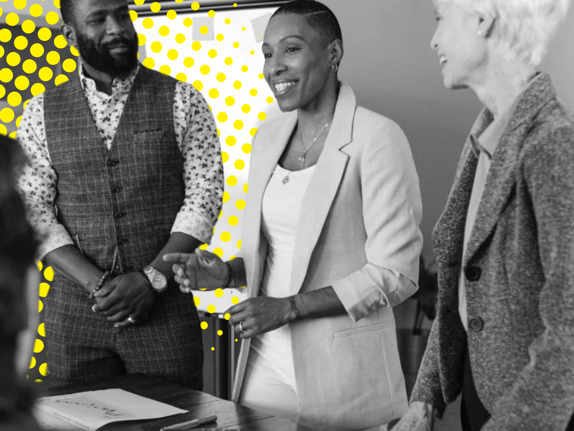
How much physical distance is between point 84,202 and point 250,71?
154 centimetres

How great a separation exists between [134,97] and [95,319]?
650 mm

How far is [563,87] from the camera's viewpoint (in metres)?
7.07

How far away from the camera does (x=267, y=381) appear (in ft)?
7.12

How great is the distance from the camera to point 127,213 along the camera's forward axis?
247 cm

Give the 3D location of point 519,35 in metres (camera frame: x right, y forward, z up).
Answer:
(0.40, 1.49, 0.31)

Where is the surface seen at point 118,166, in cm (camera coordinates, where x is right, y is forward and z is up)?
(-48, 248, 14)

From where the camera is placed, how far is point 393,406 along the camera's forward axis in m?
2.17

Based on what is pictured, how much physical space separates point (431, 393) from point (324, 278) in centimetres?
58

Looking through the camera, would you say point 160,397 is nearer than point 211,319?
Yes

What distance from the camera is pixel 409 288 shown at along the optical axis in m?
2.10

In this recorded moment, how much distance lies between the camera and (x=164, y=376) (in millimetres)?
2436

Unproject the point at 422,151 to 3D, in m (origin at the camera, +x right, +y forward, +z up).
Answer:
(0.92, 5.86, 0.43)

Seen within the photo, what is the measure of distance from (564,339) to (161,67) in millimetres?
2975

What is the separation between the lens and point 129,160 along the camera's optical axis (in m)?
2.48

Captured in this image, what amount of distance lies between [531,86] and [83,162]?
144 cm

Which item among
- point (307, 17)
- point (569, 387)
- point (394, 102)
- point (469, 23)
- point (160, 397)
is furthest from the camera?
point (394, 102)

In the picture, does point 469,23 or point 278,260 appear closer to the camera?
point 469,23

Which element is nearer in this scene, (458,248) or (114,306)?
(458,248)

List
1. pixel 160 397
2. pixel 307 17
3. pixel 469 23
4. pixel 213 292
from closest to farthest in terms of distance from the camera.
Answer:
pixel 469 23, pixel 160 397, pixel 307 17, pixel 213 292

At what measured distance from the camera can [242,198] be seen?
12.9ft

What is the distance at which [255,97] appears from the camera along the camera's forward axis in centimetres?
385

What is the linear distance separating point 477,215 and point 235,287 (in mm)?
981
